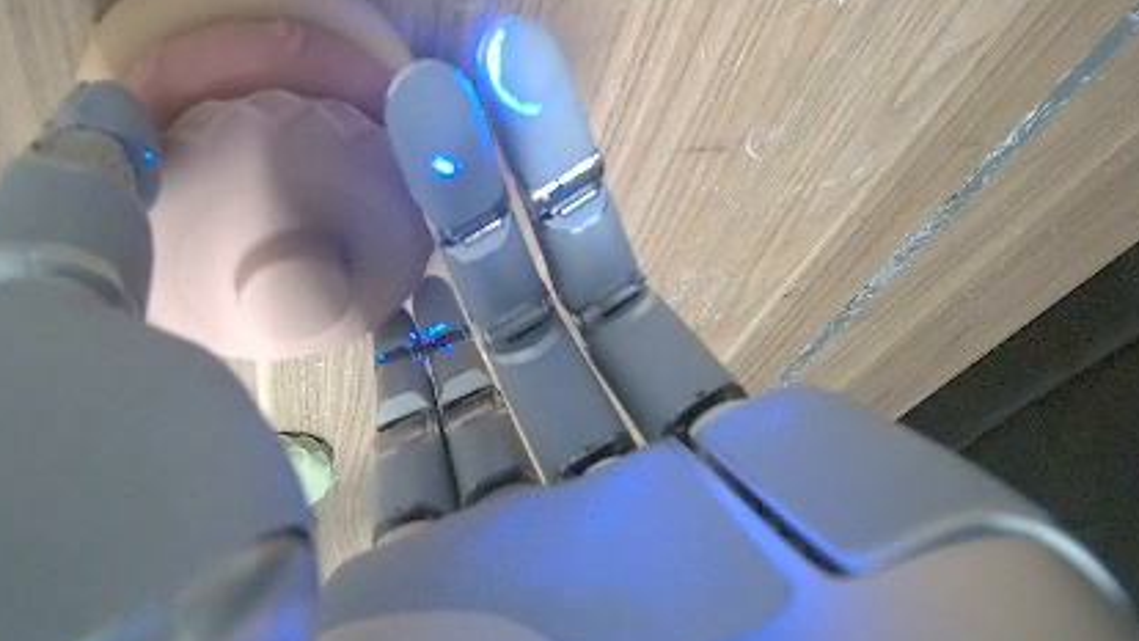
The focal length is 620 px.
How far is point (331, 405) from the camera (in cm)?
29.8
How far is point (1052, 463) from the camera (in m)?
0.504
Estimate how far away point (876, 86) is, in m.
0.240
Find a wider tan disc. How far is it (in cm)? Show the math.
Pixel: (213, 4)
Edges: (97, 21), (375, 9)
Size in pixels = sqrt((375 - 97)**2 + (21 - 9)**2) = 278 px
True size ~ 6.1 cm
Distance from the camera = focal length * true size / size in pixels = 620 * 6.1 / 278 = 13.6 cm
